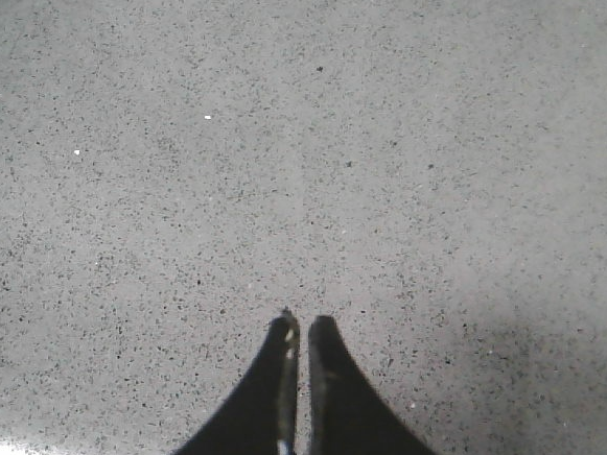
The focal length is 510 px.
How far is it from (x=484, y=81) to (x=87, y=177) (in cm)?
31.8

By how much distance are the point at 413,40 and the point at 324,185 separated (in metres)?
0.153

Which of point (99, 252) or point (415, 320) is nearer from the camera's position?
point (415, 320)

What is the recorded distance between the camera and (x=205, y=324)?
34.5 centimetres

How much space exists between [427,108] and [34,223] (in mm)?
310

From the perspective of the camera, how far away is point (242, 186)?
15.03 inches

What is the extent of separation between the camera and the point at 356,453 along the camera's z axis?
6.7cm

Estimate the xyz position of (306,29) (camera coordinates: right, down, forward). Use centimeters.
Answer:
(0.3, -17.0, 43.5)

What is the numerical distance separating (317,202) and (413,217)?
2.74 inches

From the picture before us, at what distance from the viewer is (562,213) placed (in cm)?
36.0

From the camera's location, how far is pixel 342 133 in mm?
395

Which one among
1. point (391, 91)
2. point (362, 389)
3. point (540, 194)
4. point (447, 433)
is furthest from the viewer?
point (391, 91)

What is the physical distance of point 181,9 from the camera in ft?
1.480

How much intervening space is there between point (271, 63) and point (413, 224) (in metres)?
0.182

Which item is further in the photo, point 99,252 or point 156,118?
point 156,118

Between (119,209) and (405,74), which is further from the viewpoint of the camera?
(405,74)

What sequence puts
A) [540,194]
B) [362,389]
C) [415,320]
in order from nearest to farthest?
[362,389], [415,320], [540,194]

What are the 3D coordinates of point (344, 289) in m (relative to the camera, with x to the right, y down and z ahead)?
(0.028, 0.042, 0.348)

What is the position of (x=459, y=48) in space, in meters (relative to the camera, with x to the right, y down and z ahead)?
(0.127, -0.147, 0.419)

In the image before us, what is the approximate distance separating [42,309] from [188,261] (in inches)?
4.08

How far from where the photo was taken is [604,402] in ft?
1.030

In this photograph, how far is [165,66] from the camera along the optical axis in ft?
1.405

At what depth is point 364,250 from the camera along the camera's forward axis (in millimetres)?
358
